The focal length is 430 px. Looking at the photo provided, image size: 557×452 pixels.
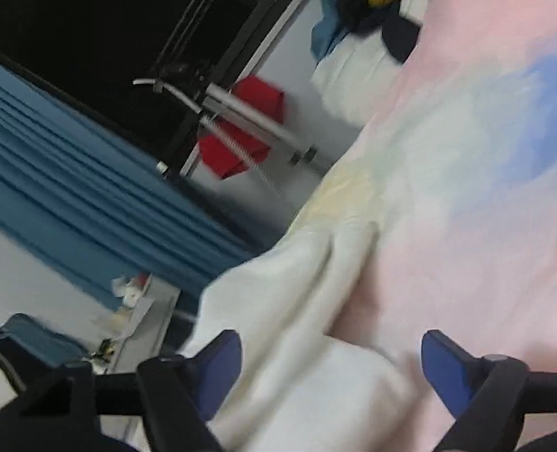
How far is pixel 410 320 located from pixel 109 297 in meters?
2.191

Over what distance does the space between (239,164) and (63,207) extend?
3.354ft

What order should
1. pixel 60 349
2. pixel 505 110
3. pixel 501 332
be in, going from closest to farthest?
pixel 501 332 → pixel 505 110 → pixel 60 349

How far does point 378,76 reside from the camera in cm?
100.5

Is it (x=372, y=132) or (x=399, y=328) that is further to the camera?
(x=372, y=132)

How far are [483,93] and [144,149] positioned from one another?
1.778 m

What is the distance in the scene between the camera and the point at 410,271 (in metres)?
0.355

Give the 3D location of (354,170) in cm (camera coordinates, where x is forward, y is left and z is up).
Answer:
(56.5, -10.1, 7.5)

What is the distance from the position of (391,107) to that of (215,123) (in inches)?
40.70

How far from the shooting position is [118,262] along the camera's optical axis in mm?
2116

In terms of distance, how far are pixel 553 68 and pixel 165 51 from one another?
1762 mm

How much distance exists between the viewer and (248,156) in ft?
4.859

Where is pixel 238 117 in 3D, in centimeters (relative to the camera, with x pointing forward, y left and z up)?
(153.1, 15.0, 39.3)

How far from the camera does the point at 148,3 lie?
64.79 inches

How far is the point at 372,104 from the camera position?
3.303 ft

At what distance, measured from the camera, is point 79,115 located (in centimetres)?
174.6

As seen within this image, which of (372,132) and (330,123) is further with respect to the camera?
(330,123)

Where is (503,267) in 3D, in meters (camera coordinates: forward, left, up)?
(0.259, -0.149, -0.027)

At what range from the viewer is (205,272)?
6.862ft

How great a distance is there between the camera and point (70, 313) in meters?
2.058

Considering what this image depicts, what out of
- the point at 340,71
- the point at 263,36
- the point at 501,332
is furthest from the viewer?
the point at 263,36

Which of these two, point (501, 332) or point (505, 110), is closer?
point (501, 332)

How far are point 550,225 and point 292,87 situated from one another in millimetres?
1484
